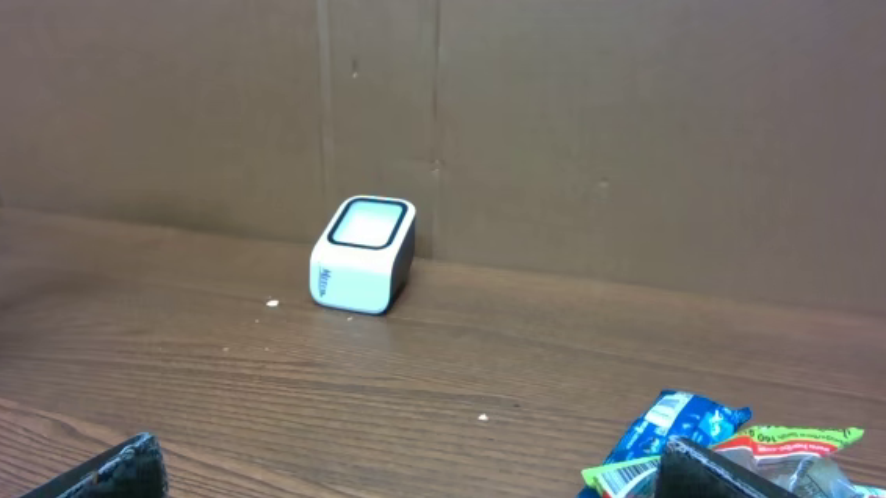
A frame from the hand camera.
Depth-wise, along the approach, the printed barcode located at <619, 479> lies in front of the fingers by 133 mm.
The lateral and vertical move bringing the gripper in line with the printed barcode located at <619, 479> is 115 mm right and 144 mm down.
